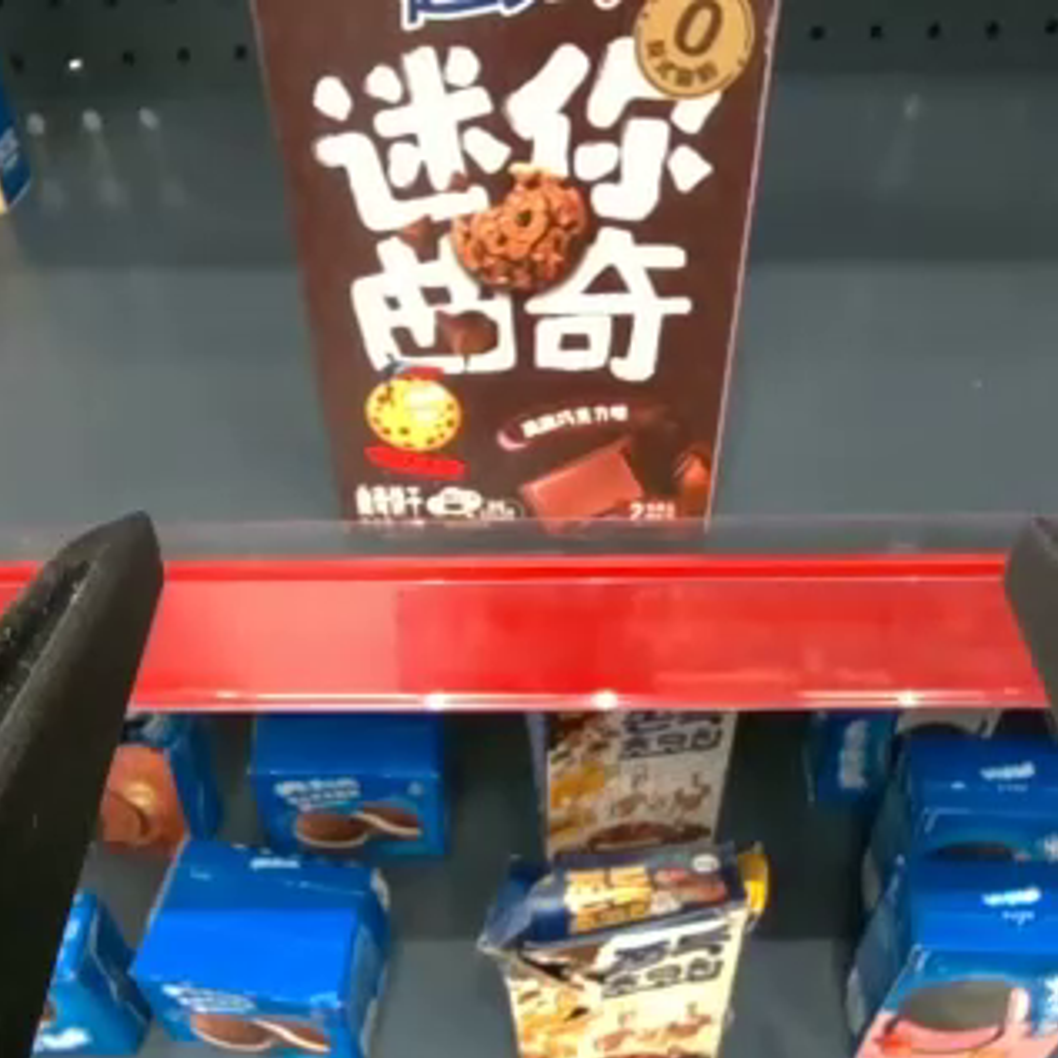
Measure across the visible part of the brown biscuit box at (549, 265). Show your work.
Physical size ≈ 8.9 cm
Edge pixels: (305, 265), (742, 265)
Size in the image = 742 - 305 = 437 px
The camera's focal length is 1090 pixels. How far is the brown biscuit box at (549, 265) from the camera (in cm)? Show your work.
Depth = focal length · physical size / size in the image = 1090 · 8.9 / 437 = 22.2 cm
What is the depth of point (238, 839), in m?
0.674
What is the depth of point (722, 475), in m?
0.284
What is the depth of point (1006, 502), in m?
0.276
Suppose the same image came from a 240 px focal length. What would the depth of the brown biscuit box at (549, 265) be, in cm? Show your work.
Depth = focal length · physical size / size in the image = 240 · 8.9 / 437 = 4.9 cm
